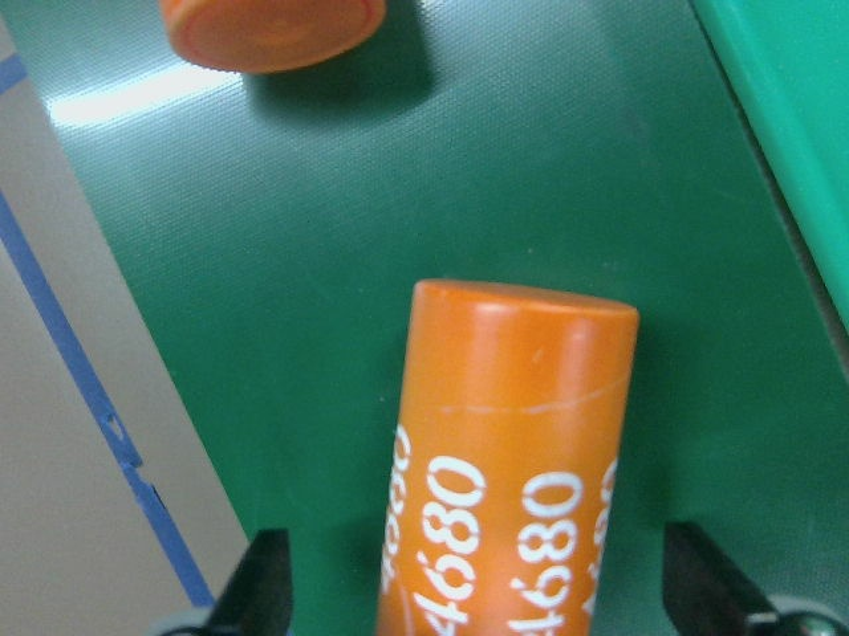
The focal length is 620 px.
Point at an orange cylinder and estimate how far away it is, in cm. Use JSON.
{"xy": [518, 371], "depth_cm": 11.3}
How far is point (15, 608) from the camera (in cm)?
26.5
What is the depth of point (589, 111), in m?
0.139
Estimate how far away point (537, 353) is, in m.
0.113
